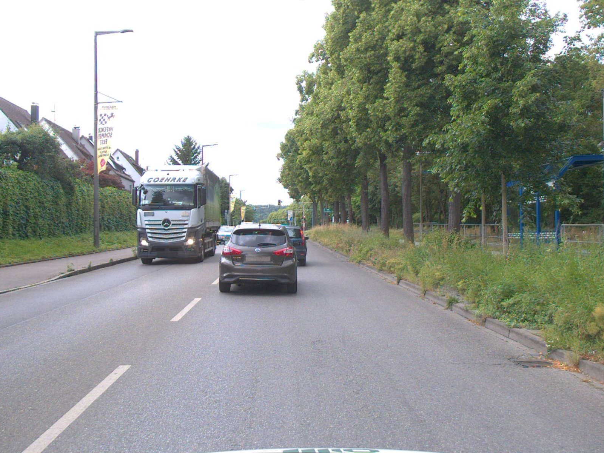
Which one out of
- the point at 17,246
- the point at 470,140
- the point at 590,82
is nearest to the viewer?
the point at 470,140

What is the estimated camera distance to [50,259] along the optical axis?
24.3 m

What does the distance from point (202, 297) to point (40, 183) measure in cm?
1956

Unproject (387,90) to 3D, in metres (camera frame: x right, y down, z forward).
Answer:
(2.99, -4.54, 21.32)

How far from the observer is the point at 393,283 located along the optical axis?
16856 millimetres

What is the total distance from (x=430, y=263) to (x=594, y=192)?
30441mm

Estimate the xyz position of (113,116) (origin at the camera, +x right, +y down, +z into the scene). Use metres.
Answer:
(-9.82, -5.43, 31.61)

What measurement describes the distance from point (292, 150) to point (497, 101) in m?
38.8

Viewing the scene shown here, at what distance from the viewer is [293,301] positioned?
12.3 m

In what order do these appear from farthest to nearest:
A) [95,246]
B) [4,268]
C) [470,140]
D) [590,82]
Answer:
[590,82], [95,246], [4,268], [470,140]

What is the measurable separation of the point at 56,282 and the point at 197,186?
876cm

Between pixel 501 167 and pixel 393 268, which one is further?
pixel 393 268

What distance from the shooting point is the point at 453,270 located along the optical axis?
12628mm

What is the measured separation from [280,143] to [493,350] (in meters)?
54.5

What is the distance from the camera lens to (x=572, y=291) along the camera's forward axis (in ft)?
25.4

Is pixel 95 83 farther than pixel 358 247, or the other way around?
pixel 95 83

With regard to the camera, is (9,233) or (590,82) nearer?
(9,233)

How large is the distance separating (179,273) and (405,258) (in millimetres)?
7389

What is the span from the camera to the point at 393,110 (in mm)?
20446

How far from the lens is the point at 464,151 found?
48.0 ft

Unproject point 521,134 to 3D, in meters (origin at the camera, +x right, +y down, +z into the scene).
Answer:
(5.51, -2.20, 15.27)

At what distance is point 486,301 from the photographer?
1027cm

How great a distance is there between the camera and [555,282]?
8.47 metres
